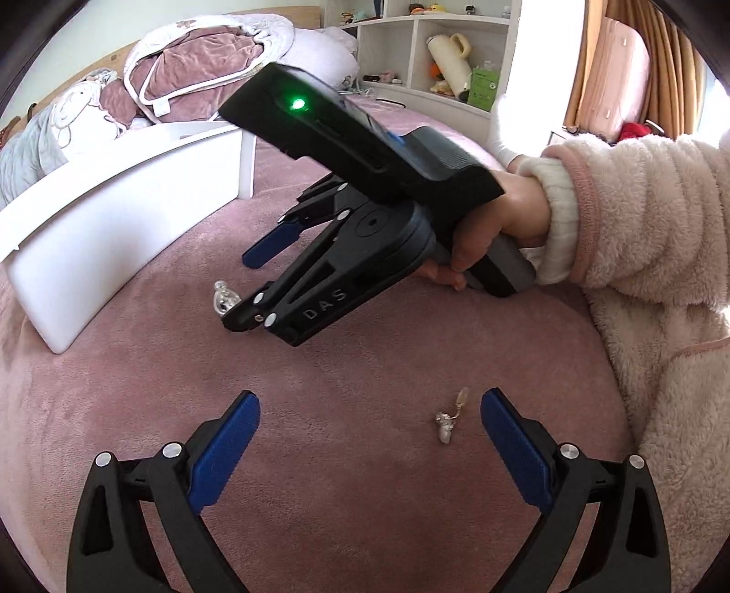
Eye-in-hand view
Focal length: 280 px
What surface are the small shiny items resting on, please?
A bed with a pinkish cover
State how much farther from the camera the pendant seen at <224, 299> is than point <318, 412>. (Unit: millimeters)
36
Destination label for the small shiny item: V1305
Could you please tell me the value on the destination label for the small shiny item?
V1305
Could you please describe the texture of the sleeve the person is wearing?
The sleeve has a soft, fluffy, fleece-like texture.
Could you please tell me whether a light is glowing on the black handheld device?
Yes, a small green light is glowing on the device.
